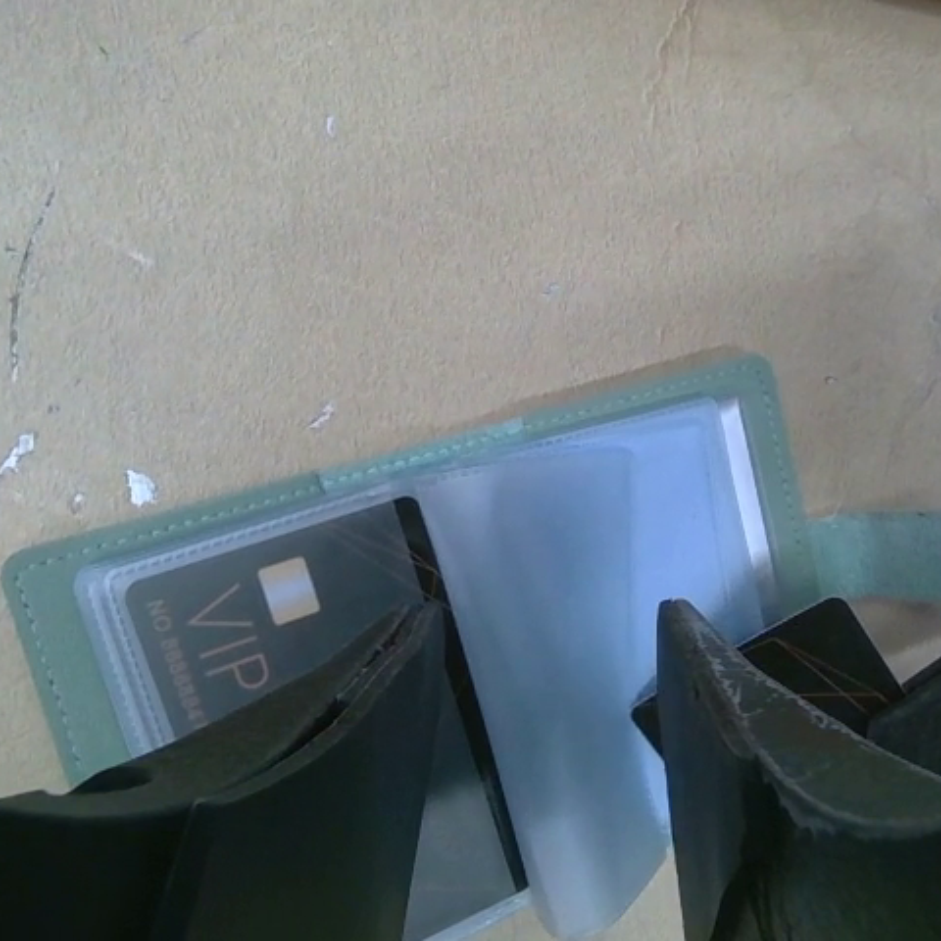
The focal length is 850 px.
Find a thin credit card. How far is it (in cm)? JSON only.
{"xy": [246, 616], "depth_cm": 15.2}
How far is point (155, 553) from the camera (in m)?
0.150
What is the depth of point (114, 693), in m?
0.149
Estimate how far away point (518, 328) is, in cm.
18.2
